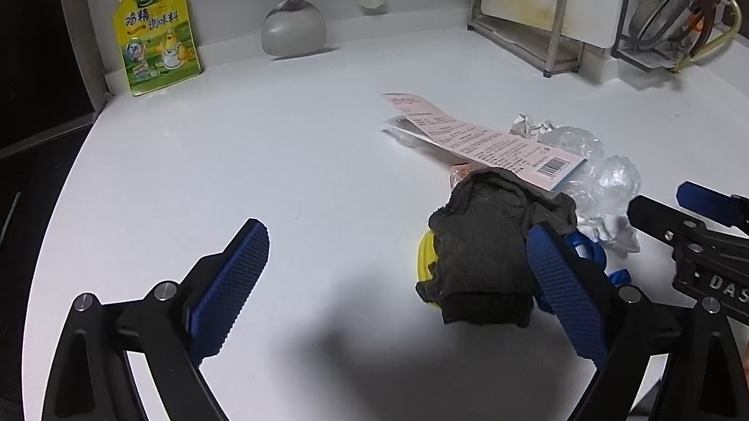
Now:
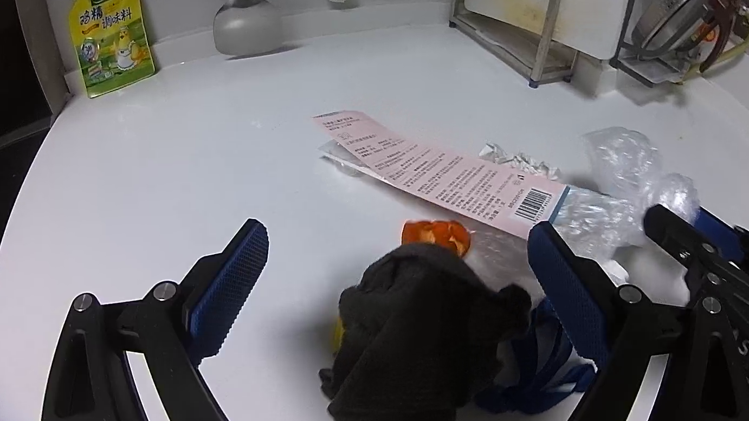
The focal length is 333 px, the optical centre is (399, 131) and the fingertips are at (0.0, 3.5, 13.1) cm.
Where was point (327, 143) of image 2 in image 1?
[392, 118]
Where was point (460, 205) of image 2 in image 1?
[493, 162]
